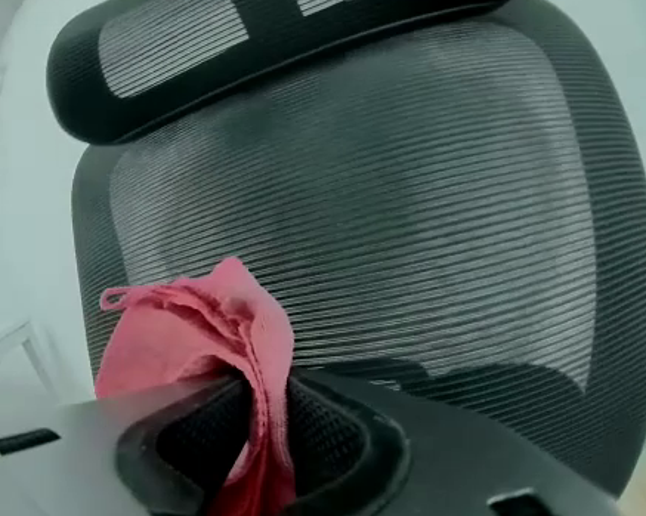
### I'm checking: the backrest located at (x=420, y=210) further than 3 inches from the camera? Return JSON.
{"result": true}

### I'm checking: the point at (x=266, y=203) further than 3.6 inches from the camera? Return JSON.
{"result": true}

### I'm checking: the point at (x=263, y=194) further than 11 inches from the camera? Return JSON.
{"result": false}

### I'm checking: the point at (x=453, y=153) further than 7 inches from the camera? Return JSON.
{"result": false}

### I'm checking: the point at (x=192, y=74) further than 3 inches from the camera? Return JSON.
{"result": true}

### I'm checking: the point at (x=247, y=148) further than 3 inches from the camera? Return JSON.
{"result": true}

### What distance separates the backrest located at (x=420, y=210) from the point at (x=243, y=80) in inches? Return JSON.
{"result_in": 5.7}

